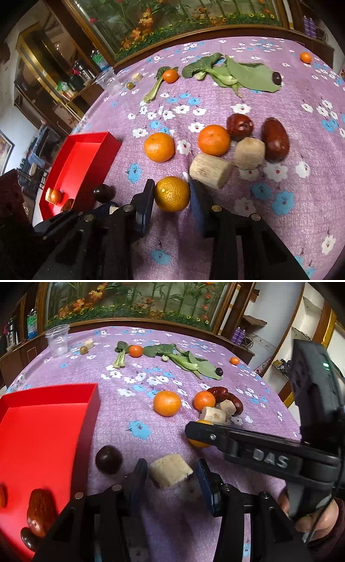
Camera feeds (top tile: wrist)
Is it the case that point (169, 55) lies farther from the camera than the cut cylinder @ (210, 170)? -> Yep.
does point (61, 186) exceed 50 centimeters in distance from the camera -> Nope.
